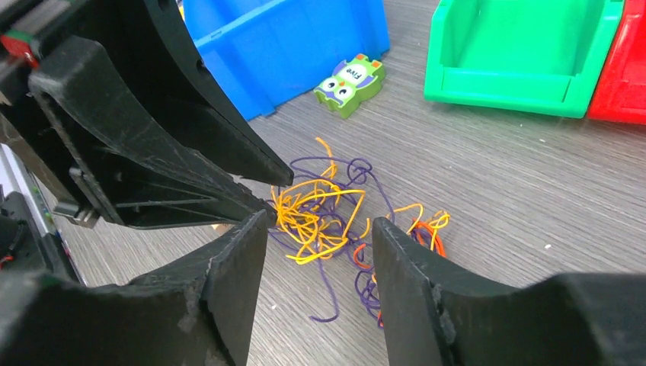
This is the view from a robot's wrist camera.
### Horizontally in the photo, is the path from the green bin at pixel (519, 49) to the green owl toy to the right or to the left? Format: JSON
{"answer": "left"}

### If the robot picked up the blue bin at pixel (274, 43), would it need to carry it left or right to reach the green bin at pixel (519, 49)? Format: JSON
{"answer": "right"}

